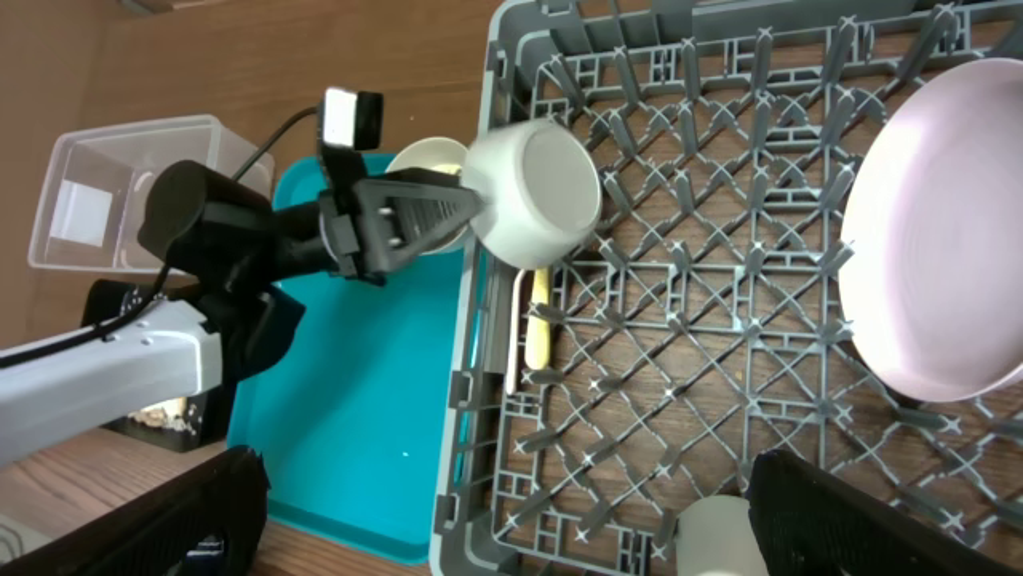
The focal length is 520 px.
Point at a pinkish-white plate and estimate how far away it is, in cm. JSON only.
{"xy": [932, 226], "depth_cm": 30.7}
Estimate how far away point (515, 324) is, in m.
0.457
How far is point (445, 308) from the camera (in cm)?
53.0
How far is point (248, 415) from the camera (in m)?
0.603
